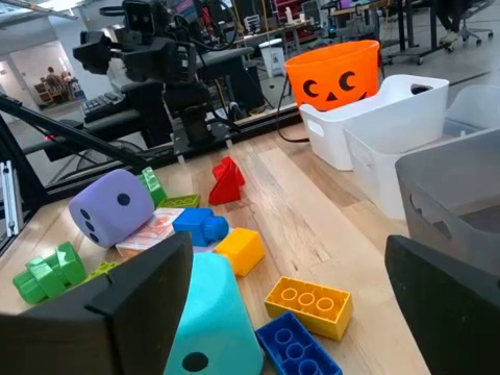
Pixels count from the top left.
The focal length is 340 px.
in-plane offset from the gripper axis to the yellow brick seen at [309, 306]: It's 1 inch to the right and 5 inches down.
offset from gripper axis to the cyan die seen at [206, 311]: Left by 2 inches / down by 3 inches.
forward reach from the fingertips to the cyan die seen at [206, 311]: 3 inches.
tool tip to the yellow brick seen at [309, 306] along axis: 5 inches.
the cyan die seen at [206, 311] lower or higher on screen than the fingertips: Lower.
